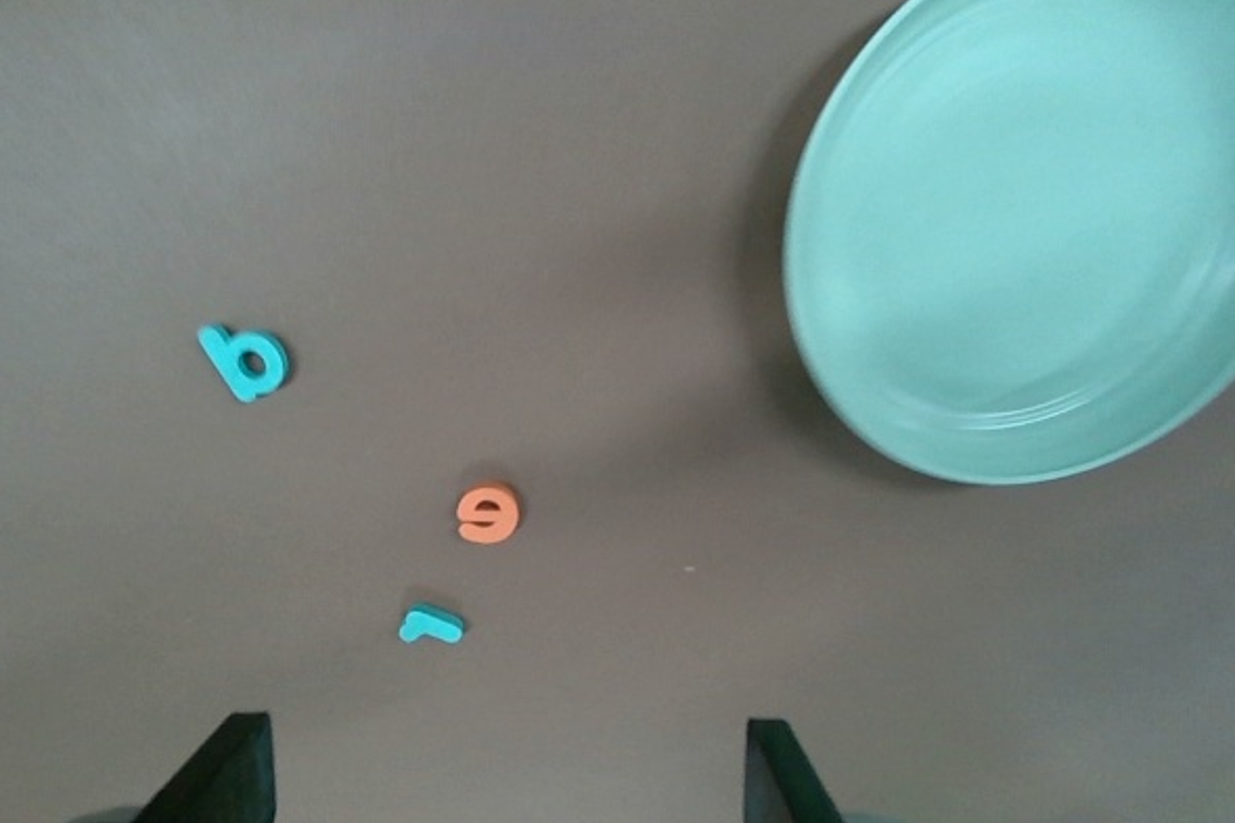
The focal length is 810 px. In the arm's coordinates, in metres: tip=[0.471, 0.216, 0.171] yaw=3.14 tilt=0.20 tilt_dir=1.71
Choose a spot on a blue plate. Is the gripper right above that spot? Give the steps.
Blue plate: pixel (1009, 248)
Spot straight below the gripper: (525, 448)
Gap right in the image ~ 0.192 m
Gap up in the image ~ 0.079 m
Image right, in the arm's axes = (cos(yaw), sin(yaw)) = (cos(3.14), sin(3.14)) = (-1.000, 0.002)
Image up, in the arm's axes = (-sin(yaw), cos(yaw)) = (-0.002, -1.000)
Move = gap right * image right + gap up * image up = 0.192 * (-1.000, 0.002) + 0.079 * (-0.002, -1.000) = (-0.192, -0.079) m
Target = tip + move = (0.471, 0.216) + (-0.192, -0.079) = (0.279, 0.137) m
Length of the move = sqrt((-0.192)**2 + (-0.079)**2) = 0.208 m
Lined up (within 0.02 m)? 0.208 >= 0.02, so no
